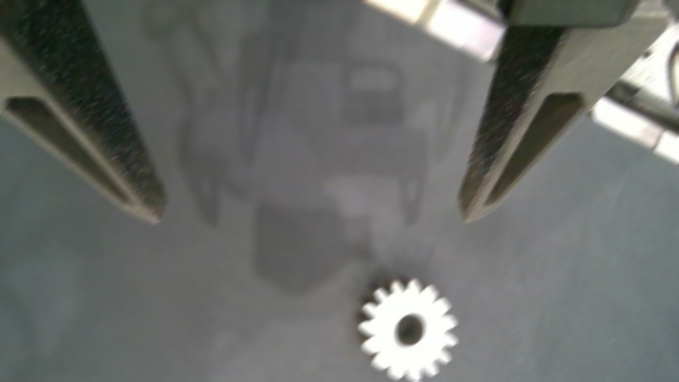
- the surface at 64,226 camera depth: 18.9 centimeters
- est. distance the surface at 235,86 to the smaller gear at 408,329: 15.4 centimeters
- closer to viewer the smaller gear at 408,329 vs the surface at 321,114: the smaller gear at 408,329
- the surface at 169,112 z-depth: 20.4 centimeters
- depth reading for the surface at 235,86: 21.0 centimeters
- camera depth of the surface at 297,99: 21.2 centimeters
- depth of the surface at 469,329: 19.4 centimeters
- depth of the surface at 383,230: 20.1 centimeters
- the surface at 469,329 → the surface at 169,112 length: 19.4 centimeters
